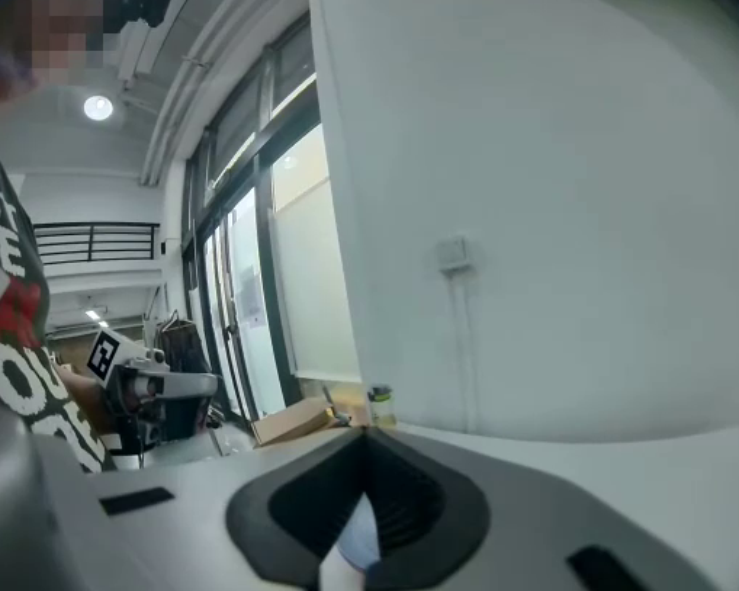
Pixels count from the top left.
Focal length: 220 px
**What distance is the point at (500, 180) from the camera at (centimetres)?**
About 50 cm.

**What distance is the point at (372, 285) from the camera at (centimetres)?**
About 71 cm.

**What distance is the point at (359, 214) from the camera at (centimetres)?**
About 73 cm.

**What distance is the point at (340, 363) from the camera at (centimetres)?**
About 121 cm.

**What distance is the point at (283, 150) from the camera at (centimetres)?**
About 148 cm.

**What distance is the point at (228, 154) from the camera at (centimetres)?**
About 215 cm.

